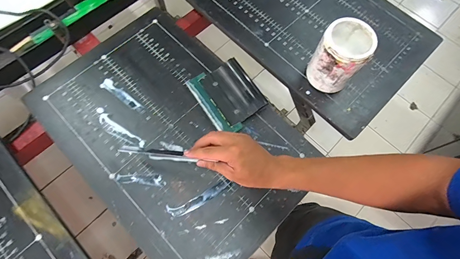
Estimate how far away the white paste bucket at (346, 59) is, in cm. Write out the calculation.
Endpoints: (360, 19), (324, 92)
True span ≈ 17.7 cm
Span in the image = √((360 - 324)² + (92 - 19)²) = 81 px
Focal length ≈ 260 px
Depth = focal length · true span / span in the image = 260 · 17.7 / 81 = 56.8 cm
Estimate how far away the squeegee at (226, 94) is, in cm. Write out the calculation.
Endpoints: (200, 74), (240, 131)
True span ≈ 15.9 cm
Span in the image = √((240 - 200)² + (131 - 74)²) = 70 px
Depth = focal length · true span / span in the image = 260 · 15.9 / 70 = 59.1 cm
